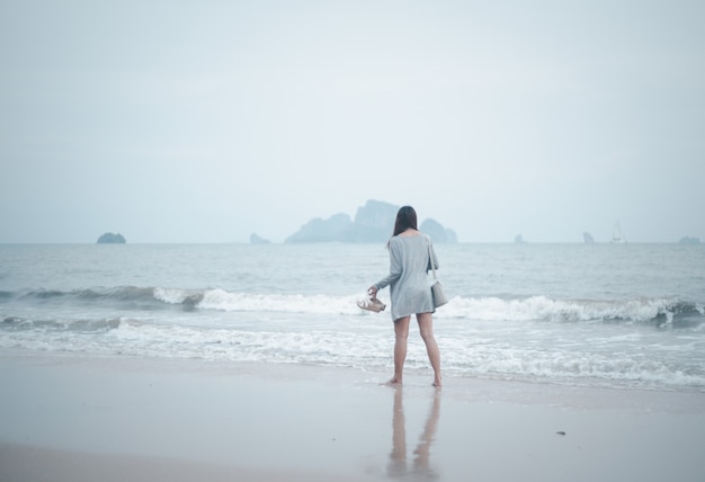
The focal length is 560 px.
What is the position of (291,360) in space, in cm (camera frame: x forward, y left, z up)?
(815, 89, -174)

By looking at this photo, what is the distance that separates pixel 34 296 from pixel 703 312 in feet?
74.3

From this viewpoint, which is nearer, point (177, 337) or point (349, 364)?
point (349, 364)

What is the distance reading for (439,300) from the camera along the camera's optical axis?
6297mm

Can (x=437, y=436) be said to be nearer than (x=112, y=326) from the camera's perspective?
Yes

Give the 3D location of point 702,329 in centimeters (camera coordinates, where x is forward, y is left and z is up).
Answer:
(1182, -735, -186)

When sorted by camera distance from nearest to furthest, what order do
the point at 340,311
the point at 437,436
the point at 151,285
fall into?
1. the point at 437,436
2. the point at 340,311
3. the point at 151,285

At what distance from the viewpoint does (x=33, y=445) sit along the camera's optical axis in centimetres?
423

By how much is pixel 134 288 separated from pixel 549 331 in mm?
15793

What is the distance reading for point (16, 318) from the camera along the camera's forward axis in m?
13.6

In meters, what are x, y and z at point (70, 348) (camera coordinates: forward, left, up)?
(9.38, 4.71, -1.79)

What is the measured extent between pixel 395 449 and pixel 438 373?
2.39 m

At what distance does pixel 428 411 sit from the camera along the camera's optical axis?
5.27m

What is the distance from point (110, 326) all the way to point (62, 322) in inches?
61.1

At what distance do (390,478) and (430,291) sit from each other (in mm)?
2975

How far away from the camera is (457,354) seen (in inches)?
346

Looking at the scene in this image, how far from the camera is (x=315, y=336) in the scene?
10.7 metres

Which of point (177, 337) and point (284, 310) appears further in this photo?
point (284, 310)

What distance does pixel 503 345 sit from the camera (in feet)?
32.1

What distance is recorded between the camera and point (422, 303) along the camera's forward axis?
6.26m

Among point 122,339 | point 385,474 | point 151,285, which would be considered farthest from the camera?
point 151,285

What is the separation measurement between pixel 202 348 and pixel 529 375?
5257 mm

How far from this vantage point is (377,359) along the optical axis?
27.2 ft
